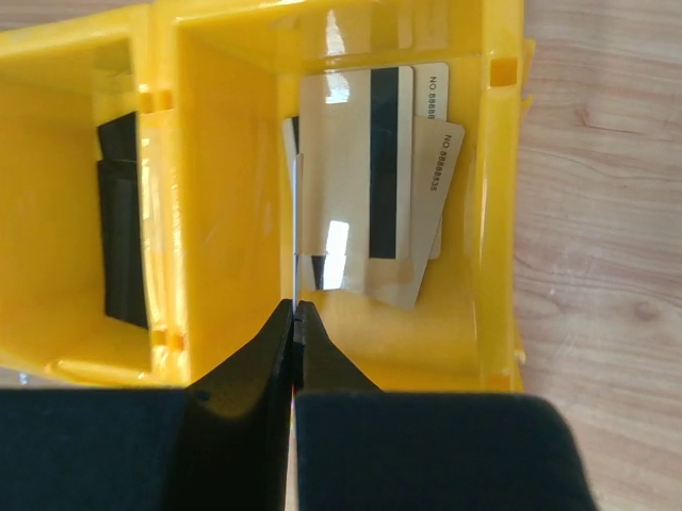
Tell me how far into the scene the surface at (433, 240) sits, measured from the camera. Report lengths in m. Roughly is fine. around 0.21 m
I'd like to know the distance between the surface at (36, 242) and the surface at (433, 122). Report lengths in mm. around 210 mm
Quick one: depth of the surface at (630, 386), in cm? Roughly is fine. around 20 cm
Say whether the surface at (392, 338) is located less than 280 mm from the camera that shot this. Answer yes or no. yes
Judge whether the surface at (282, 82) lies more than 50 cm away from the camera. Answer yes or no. no
